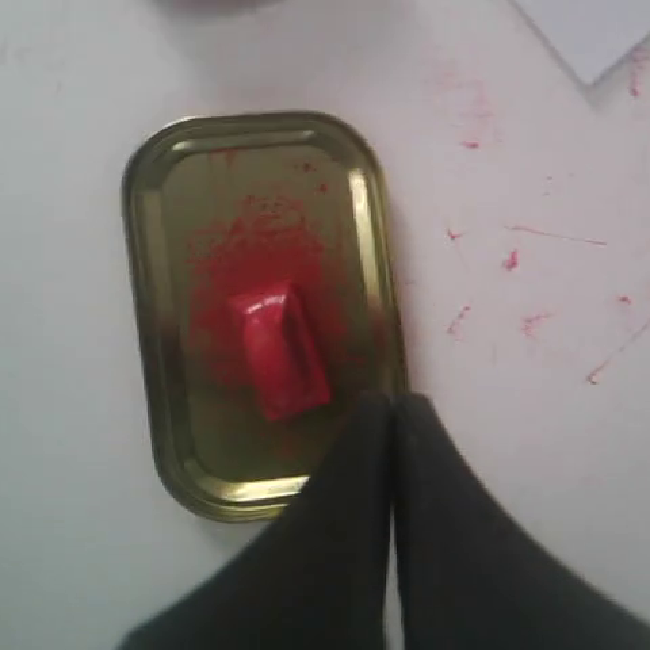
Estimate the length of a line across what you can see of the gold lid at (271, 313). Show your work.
Physical size ≈ 8.8 cm
Edges: (138, 330), (396, 299)
Size in the image = sqrt((396 - 138)^2 + (330 - 299)^2) = 260 px
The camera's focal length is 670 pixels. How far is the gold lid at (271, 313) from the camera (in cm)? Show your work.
Distance = focal length * physical size / size in the image = 670 * 8.8 / 260 = 22.7 cm
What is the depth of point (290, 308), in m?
0.216
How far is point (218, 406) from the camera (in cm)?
22.5
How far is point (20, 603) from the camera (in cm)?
22.2
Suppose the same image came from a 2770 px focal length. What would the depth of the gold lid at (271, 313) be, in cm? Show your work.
Distance = focal length * physical size / size in the image = 2770 * 8.8 / 260 = 93.8 cm
